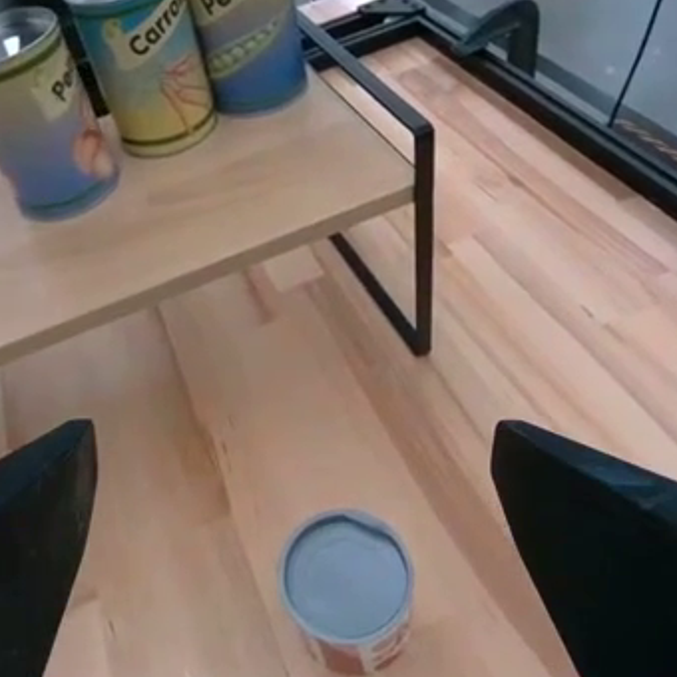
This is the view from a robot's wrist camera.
Which way does the blue-lidded can near (x=269, y=86) have to go in the picture to reach the blue-grey-topped can near (x=343, y=560)? Up or down?
[A] down
[B] up
-> A
right or left: where does the blue-grey-topped can near (x=343, y=560) have to go to get to the bright-topped can near (x=126, y=2)?
[A] left
[B] right
-> A
For the blue-lidded can near (x=269, y=86), the stationary target, which direction must the bright-topped can near (x=126, y=2) be moved horizontally in the image?
[A] right
[B] left
-> A
